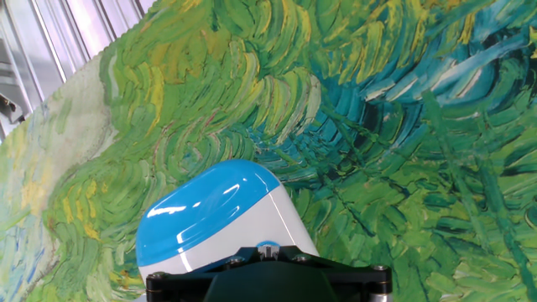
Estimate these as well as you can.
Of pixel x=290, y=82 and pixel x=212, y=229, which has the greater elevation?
Pixel x=212, y=229.
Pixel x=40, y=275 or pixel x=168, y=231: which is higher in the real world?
Pixel x=168, y=231.
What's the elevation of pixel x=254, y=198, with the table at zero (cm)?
2.0 cm.
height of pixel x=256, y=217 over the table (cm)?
2.2 cm.
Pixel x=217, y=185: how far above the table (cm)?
1.9 cm.
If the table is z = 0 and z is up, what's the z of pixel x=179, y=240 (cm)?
2.5 cm.
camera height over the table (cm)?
28.3 cm.
